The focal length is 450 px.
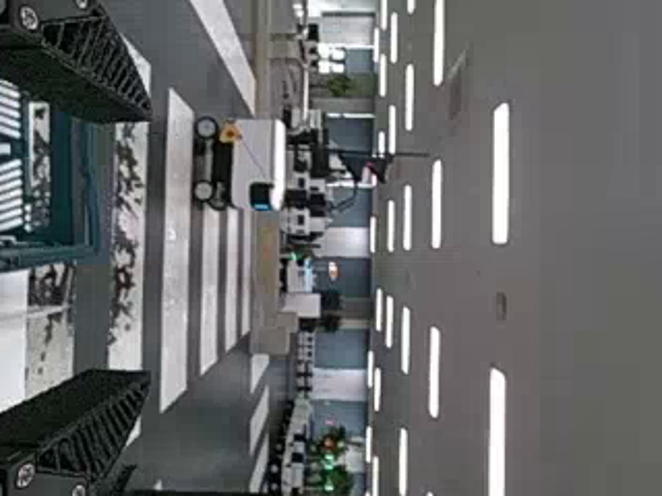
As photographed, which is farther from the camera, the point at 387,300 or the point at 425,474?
the point at 387,300

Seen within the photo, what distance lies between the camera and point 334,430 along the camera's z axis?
10.215 m

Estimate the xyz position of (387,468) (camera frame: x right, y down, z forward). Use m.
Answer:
(1.217, 4.745, 9.671)

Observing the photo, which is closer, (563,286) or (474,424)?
(563,286)

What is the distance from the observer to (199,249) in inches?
150.55

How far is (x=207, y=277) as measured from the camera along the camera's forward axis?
414.2 cm

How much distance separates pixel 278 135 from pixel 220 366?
2486 millimetres

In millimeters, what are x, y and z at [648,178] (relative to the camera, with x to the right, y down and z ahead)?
(1576, -346, 2260)

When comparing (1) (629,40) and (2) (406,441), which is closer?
(1) (629,40)

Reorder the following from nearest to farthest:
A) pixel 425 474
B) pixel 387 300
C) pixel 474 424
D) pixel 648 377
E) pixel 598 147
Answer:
pixel 648 377, pixel 598 147, pixel 474 424, pixel 425 474, pixel 387 300

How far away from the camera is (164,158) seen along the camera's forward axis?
2986 millimetres

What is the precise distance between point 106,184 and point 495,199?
11.013 ft

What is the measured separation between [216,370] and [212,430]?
22.73 inches

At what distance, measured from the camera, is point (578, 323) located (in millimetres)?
2852

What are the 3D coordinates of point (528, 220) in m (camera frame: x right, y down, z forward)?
(1.570, -0.224, 3.612)

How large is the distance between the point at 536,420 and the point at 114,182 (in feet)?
10.808

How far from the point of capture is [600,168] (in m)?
2.664

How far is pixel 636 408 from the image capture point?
7.601 feet

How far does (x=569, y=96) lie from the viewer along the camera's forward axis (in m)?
3.039

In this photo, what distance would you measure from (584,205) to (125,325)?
282.7 centimetres

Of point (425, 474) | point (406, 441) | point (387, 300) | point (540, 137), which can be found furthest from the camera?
point (387, 300)

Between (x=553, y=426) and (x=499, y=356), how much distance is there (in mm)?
1016

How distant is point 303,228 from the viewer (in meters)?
9.257
